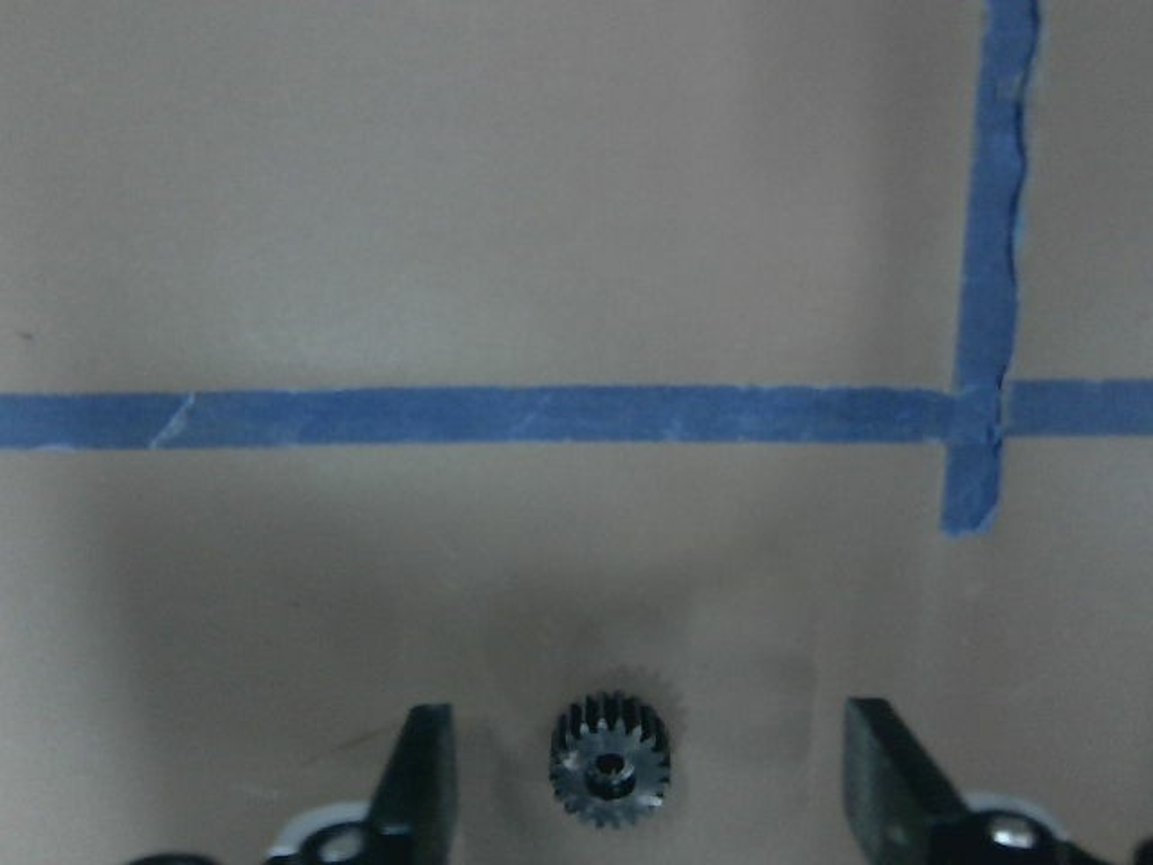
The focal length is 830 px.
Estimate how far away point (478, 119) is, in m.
0.135
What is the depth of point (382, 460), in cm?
14.7
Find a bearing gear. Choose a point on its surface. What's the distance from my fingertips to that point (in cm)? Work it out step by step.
Where the fingertips would meet: pixel (645, 734), depth ≈ 16.0 cm
Bearing gear: pixel (609, 764), depth ≈ 15.4 cm
Ahead = object depth − fingertip depth = 15.4 − 16.0 = -0.6 cm
Right of the fingertips ≈ -0.7 cm
Down from the fingertips ≈ 0.3 cm
Distance = √(ahead² + right² + down²) = √((-0.6)² + (-0.7)² + 0.3²) = 1.0 cm
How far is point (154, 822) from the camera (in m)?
0.163
